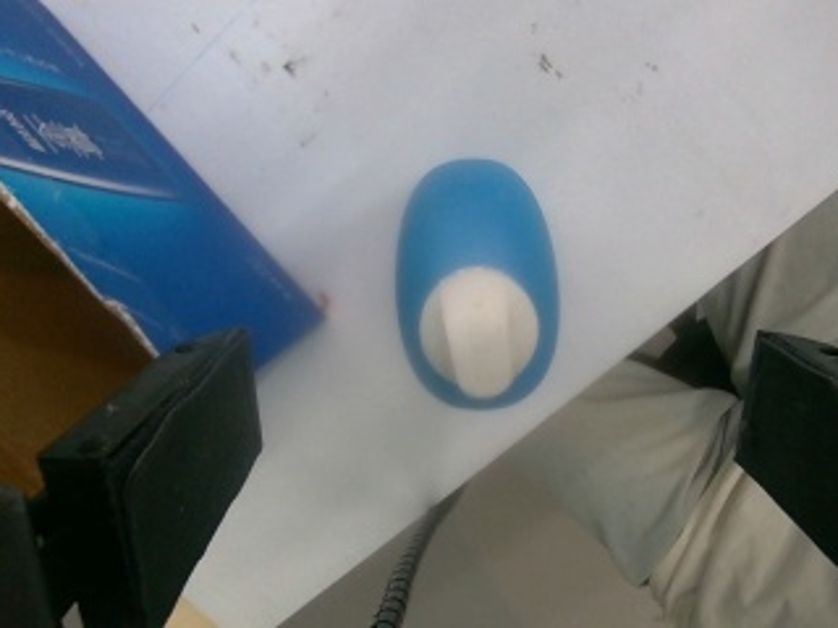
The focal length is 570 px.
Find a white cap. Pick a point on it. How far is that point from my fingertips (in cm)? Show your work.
Where the fingertips would meet: pixel (488, 352), depth ≈ 11.4 cm
White cap: pixel (480, 325), depth ≈ 14.9 cm
Forward = object depth - fingertip depth = 14.9 - 11.4 = 3.5 cm
Right of the fingertips ≈ 0.1 cm
Down from the fingertips ≈ -0.5 cm
Straight-line distance = √(forward² + right² + down²) = √(3.5² + 0.1² + (-0.5)²) = 3.5 cm
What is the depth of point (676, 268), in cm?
33.7
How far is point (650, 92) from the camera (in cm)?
32.0
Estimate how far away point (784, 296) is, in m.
0.469
